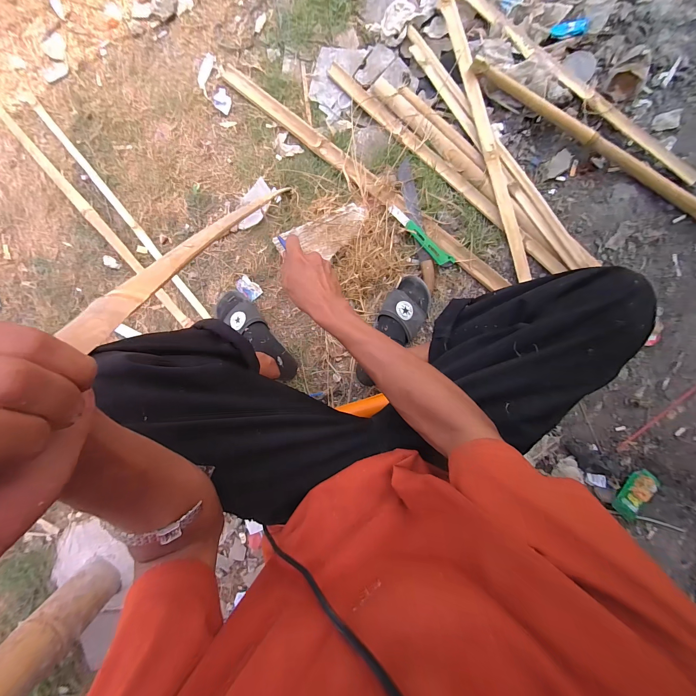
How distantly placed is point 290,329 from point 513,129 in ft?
2.341

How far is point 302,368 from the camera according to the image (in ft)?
2.437

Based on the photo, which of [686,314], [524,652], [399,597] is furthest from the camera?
[686,314]

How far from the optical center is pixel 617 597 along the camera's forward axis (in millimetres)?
158

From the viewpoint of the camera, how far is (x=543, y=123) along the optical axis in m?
0.720

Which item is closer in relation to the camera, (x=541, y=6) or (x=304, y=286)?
(x=304, y=286)

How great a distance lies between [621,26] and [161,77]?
3.647 feet

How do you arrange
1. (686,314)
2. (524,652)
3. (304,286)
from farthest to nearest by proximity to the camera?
1. (686,314)
2. (304,286)
3. (524,652)

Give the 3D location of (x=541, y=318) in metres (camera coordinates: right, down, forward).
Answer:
(0.254, -0.038, 0.395)

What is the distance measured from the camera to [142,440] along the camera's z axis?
20.4 centimetres

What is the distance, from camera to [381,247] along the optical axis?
714 mm

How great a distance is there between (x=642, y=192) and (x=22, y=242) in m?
1.564

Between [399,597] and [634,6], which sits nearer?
[399,597]

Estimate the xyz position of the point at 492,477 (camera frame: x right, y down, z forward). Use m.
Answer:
(0.122, 0.109, 0.253)

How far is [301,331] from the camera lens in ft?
2.462

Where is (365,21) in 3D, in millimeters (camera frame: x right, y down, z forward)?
(43, -783, 719)

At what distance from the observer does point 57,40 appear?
75.6 centimetres

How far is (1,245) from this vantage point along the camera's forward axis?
795 mm

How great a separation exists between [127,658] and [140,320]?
742 mm

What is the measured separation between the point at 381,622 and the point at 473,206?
78.3cm

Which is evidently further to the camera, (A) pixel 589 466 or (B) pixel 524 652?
(A) pixel 589 466

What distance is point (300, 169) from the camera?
740 millimetres

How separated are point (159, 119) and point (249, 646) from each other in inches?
40.81
